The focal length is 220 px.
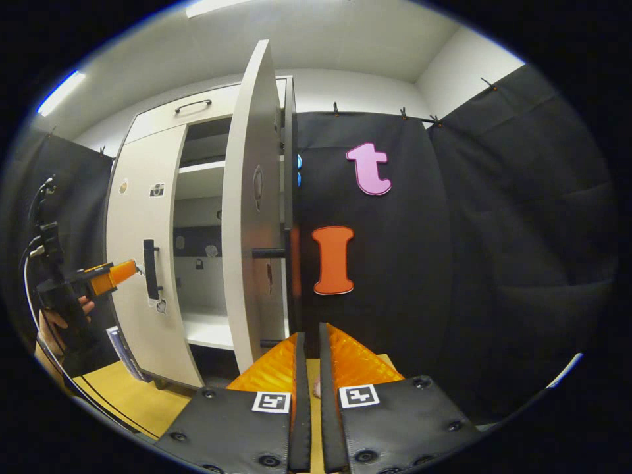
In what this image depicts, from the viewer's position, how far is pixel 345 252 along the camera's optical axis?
0.768 meters

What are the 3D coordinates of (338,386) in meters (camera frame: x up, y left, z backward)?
(-0.070, -0.011, -0.068)

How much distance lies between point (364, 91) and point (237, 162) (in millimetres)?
1438

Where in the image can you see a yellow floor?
(131,395)

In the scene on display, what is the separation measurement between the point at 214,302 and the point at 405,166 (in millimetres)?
912

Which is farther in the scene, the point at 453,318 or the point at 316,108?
the point at 316,108

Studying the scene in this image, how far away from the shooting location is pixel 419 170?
2.463 ft

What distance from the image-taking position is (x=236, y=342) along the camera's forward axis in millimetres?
130

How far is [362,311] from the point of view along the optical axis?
0.761 metres

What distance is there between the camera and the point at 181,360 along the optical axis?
34.9 centimetres

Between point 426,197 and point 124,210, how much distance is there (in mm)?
980

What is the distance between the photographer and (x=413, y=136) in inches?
29.91

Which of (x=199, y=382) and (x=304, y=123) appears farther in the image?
(x=304, y=123)

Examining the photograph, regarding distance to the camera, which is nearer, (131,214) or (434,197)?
(131,214)

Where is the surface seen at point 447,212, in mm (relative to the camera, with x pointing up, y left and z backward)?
(115, -528, -729)

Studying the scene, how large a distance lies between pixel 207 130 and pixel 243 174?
43.5 cm

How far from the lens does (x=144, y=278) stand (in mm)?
347

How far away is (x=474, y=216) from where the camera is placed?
61.2 centimetres
